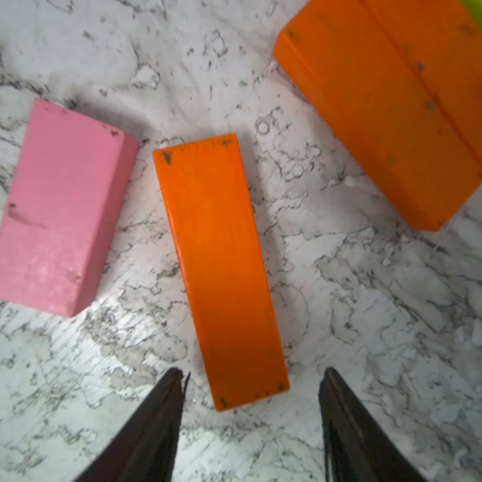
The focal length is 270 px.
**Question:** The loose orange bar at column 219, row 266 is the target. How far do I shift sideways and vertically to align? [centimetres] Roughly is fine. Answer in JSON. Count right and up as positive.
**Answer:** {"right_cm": -1, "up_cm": 4}

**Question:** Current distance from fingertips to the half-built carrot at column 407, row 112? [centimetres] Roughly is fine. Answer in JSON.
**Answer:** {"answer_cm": 11}

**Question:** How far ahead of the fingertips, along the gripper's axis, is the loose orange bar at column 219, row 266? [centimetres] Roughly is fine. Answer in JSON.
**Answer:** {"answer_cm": 2}

